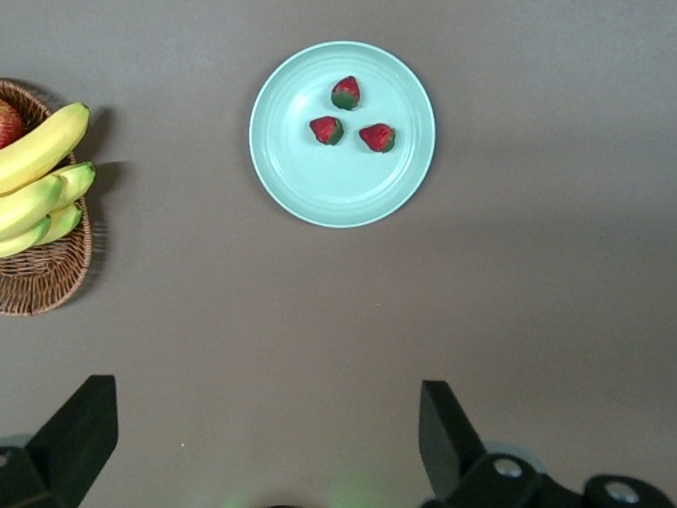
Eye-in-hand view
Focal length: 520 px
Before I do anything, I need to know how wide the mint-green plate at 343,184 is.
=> 7.8 inches.
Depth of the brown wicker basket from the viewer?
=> 24.6 inches.
